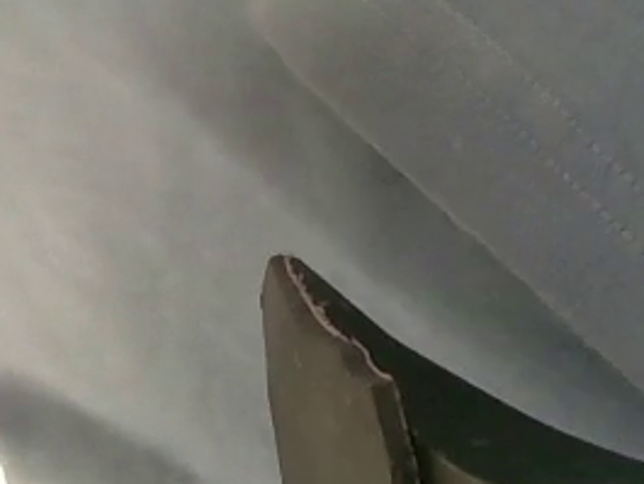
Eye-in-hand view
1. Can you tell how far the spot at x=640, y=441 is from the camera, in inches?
About 6.4 in.
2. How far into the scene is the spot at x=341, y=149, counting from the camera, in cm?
About 17.0 cm.
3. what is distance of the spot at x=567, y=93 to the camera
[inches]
About 5.8 in.
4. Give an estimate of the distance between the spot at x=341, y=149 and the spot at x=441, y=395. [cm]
About 8.3 cm.
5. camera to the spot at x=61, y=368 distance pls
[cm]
About 22.5 cm.
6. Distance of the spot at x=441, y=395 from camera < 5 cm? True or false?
False.
